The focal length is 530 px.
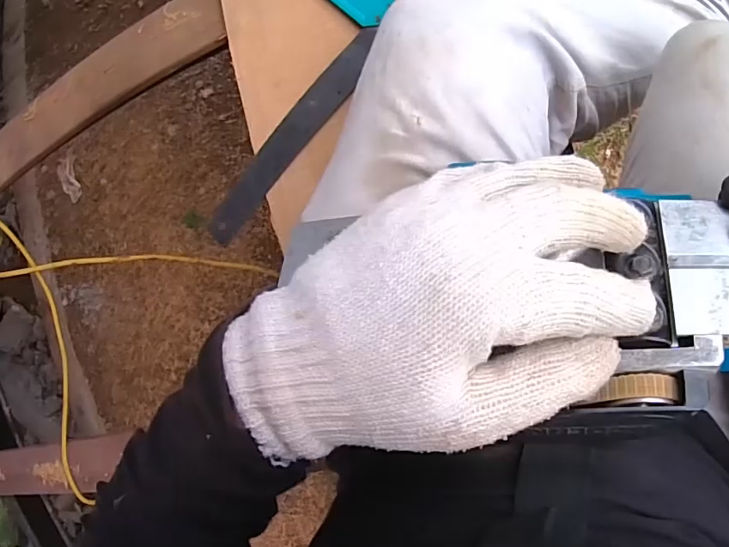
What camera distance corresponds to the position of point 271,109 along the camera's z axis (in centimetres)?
51.6

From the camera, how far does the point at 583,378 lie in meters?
0.178

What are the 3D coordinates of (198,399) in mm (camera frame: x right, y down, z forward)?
(-69, 49, 205)

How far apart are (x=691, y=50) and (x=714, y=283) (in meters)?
0.172

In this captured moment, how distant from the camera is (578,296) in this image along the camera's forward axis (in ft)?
0.568

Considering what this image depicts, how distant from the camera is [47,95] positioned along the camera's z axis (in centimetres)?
62.8

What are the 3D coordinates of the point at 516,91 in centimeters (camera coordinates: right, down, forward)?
(9.3, -12.0, 31.9)

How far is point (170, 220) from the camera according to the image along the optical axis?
1.728m

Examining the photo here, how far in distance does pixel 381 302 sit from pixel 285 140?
37.4 cm

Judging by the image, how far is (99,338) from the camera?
6.282 feet

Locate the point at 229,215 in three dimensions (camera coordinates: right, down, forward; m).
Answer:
(-0.143, -0.062, 0.540)

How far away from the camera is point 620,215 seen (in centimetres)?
19.7

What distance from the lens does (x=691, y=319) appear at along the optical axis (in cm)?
19.2

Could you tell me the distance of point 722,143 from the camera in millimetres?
253

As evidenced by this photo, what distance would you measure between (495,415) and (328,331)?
6.6cm
